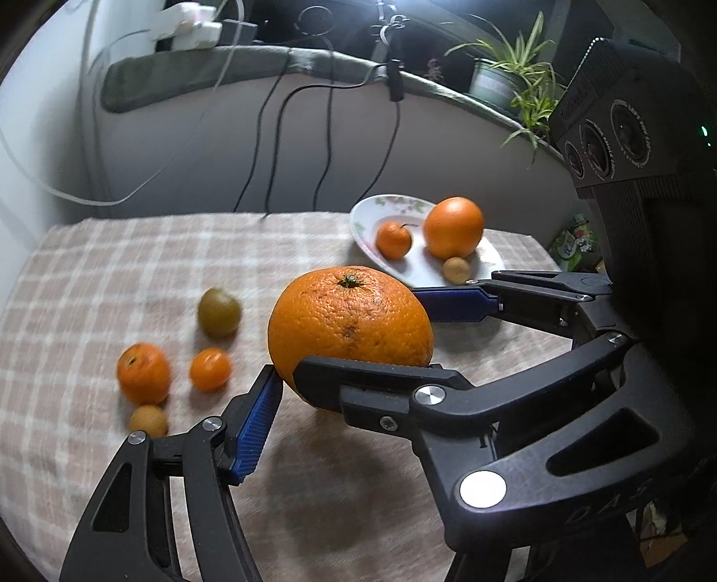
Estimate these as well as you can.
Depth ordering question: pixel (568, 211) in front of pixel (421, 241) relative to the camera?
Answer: No.
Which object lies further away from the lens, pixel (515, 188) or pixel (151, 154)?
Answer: pixel (515, 188)
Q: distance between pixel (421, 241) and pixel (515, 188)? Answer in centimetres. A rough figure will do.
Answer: 41
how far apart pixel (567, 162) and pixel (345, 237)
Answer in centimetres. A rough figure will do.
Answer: 23
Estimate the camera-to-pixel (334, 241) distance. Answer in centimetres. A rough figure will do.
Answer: 28
